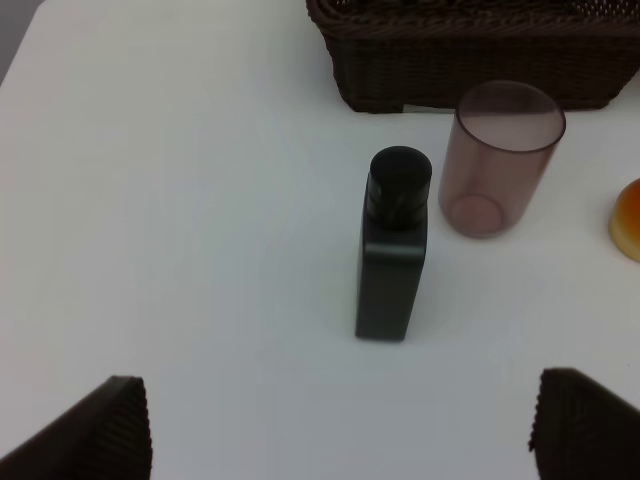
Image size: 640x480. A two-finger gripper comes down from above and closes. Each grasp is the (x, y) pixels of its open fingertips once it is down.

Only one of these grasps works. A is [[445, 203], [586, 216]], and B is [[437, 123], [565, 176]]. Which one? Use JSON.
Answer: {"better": "B", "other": "misses"}

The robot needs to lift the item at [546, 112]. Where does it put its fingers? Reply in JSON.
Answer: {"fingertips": [[433, 130], [568, 168]]}

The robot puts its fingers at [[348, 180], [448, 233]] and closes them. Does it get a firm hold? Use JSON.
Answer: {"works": true}

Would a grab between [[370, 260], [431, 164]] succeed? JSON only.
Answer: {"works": true}

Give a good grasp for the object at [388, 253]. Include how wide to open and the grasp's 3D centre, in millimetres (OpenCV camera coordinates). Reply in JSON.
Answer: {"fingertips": [[344, 217], [448, 219]], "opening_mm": 55, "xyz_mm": [38, -13, 320]}

